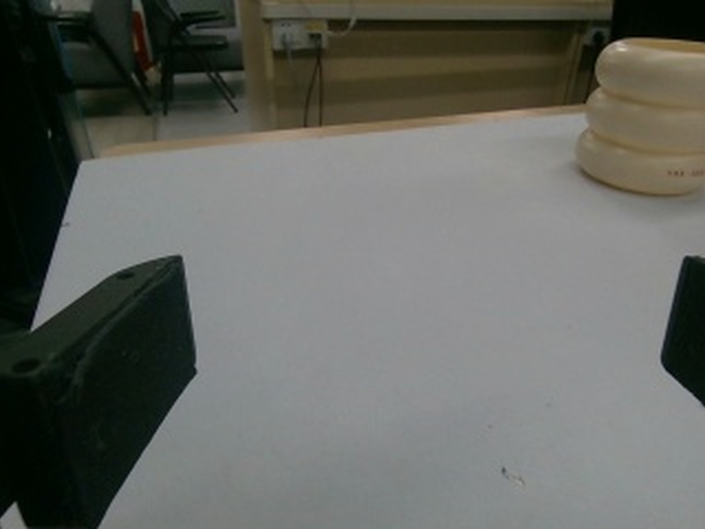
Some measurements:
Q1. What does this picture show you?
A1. It shows a nearly bare light-coloured table between two dark gripper fingers, with a cream ringed object at the far right and a room behind.

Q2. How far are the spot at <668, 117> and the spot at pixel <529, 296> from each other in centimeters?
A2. 18.8 centimeters

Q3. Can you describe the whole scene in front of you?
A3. I see a mostly empty pale tabletop with my two dark gripper fingers at the left and right edges. A cream-coloured object that looks like three stacked rings stands near the far right of the table. Behind the table are some chairs on the left and a wall area with sockets and cables.

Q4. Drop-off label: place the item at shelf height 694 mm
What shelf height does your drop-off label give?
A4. The label gives a shelf height of 694 mm.

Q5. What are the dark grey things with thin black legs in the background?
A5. They are chairs.

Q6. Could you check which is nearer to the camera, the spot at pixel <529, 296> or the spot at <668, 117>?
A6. the spot at pixel <529, 296>

